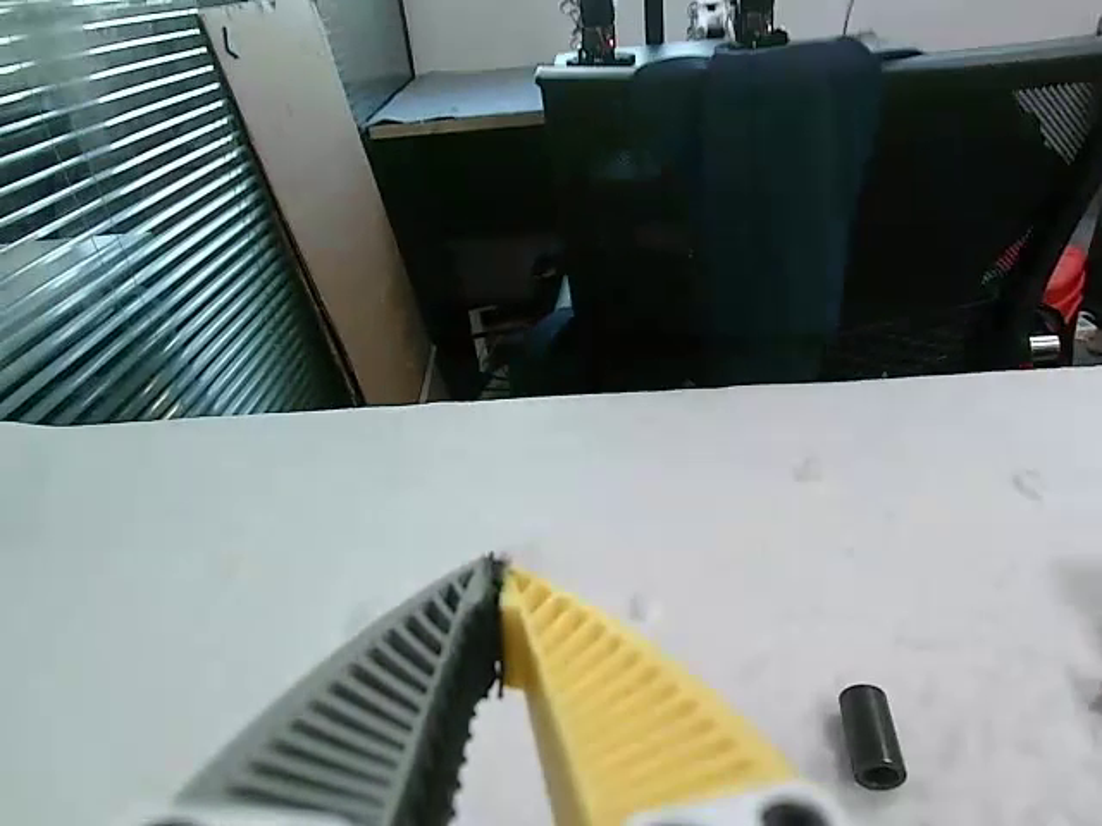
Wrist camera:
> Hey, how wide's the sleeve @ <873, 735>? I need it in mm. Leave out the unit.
19
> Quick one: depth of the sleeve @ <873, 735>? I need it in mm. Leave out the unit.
283
